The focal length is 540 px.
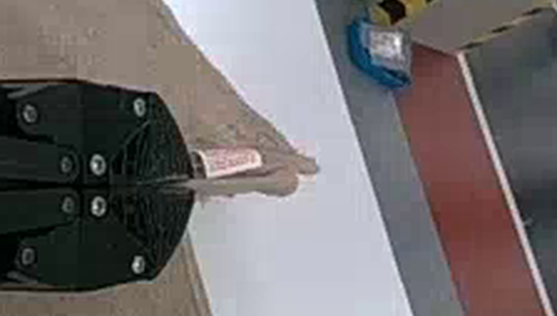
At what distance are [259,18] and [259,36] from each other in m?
0.019

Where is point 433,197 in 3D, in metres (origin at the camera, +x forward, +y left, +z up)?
(2.423, -0.722, -0.185)

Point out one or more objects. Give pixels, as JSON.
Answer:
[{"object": "small white tag", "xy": [230, 160]}]

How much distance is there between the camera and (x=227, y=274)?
0.378 metres

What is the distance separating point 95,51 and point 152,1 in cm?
6.6

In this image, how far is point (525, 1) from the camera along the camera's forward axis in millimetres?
2452

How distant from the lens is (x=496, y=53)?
3.721 m

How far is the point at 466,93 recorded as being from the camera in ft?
10.249

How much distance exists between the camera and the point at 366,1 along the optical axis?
2402mm

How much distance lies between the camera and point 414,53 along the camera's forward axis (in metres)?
2.791

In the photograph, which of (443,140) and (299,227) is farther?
(443,140)

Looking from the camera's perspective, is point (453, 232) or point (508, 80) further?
point (508, 80)

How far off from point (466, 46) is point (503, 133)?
2.527 feet

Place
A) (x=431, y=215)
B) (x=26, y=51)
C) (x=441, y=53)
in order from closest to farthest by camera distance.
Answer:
(x=26, y=51) → (x=431, y=215) → (x=441, y=53)

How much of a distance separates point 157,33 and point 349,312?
0.260m

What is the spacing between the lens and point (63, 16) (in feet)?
1.216

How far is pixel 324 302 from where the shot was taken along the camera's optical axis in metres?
0.425

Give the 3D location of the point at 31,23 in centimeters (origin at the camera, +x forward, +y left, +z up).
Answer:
(35.3, 14.4, 7.9)
